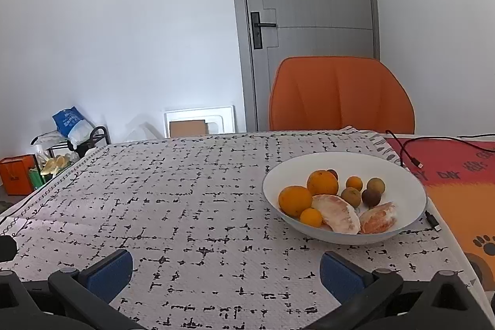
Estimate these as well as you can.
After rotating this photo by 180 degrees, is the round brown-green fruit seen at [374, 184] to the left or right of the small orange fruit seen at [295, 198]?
left

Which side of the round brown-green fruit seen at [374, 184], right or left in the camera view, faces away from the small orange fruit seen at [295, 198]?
right

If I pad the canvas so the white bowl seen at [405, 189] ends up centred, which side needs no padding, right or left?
left

